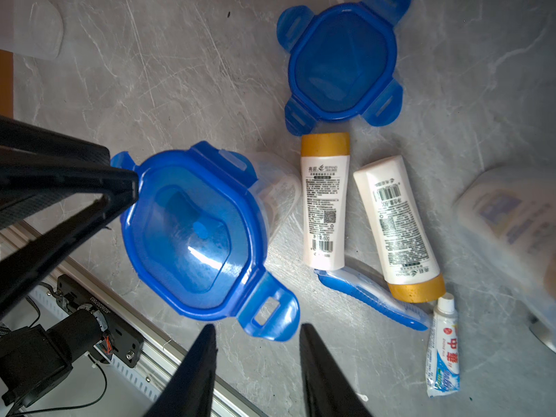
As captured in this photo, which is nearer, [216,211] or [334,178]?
[216,211]

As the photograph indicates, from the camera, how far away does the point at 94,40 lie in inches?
10.57

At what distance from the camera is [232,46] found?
228mm

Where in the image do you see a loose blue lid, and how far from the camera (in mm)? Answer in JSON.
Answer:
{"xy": [343, 64], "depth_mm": 200}

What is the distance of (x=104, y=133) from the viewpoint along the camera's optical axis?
0.976 feet

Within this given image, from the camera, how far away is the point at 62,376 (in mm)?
315

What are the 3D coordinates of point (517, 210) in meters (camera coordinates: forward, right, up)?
(0.146, 0.135, -0.001)

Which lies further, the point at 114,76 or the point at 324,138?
the point at 114,76

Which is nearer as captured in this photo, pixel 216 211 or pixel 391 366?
pixel 216 211

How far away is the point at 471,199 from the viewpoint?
189 mm

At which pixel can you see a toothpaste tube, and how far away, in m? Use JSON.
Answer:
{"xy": [444, 346], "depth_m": 0.225}

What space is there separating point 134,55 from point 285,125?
0.660 feet

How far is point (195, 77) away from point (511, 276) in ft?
0.964

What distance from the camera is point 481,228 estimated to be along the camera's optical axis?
16.7cm

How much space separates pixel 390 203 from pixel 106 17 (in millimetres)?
365

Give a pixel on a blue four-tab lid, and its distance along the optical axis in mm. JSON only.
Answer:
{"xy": [191, 231], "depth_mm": 111}

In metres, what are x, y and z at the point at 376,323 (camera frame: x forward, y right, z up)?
(0.256, 0.101, -0.111)

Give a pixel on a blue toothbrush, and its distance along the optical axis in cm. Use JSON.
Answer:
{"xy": [371, 300], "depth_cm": 23.6}

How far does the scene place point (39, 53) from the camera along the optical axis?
27.4cm

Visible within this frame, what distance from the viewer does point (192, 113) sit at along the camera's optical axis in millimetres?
256

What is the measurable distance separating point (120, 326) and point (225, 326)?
0.203 m
